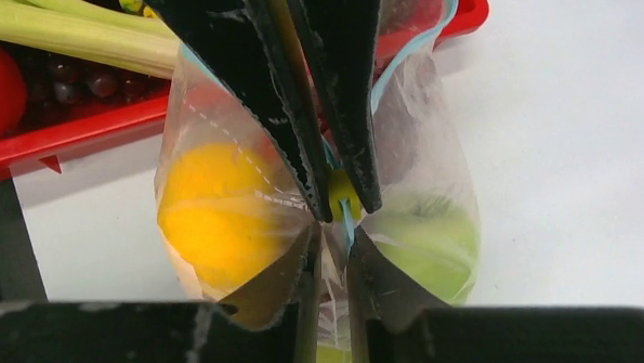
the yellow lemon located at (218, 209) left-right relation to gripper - Left.
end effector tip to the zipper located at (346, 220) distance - 27 mm.
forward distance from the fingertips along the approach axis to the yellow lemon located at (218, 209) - 25 mm.
